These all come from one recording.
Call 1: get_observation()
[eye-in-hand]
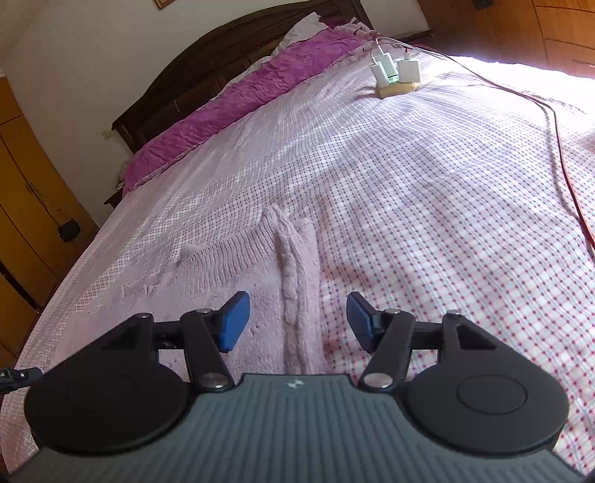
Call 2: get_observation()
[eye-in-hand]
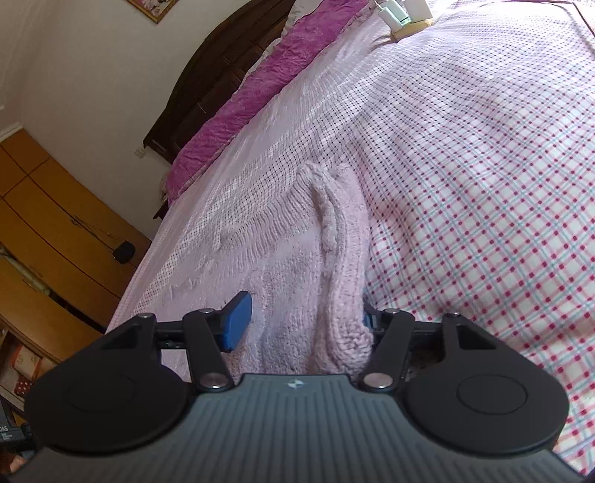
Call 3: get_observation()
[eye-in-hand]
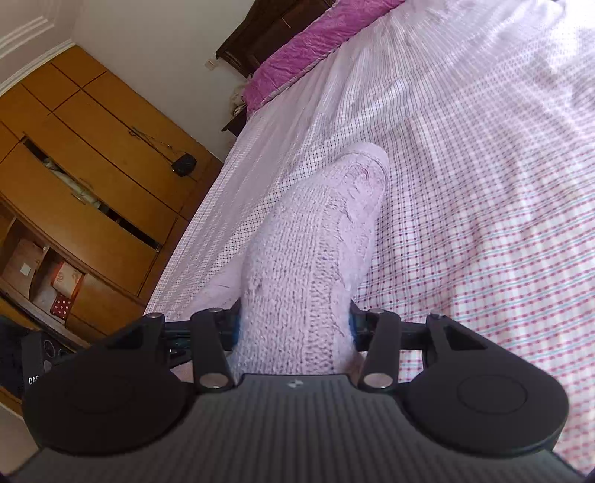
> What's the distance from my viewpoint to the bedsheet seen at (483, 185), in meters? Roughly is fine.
0.2 m.
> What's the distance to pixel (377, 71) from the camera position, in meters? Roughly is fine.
0.6 m.
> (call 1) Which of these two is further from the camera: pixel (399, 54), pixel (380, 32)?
Pixel (380, 32).
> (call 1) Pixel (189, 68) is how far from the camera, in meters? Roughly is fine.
1.7 m.
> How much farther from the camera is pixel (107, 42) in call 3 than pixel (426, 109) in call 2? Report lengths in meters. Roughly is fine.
1.5 m.
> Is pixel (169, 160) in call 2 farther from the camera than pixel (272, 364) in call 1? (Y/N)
Y.
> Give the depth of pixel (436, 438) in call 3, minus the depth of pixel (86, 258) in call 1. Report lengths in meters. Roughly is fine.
-0.8 m.
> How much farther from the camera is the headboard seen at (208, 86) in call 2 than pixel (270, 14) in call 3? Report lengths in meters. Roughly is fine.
0.3 m.
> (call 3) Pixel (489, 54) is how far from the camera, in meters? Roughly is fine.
0.3 m.
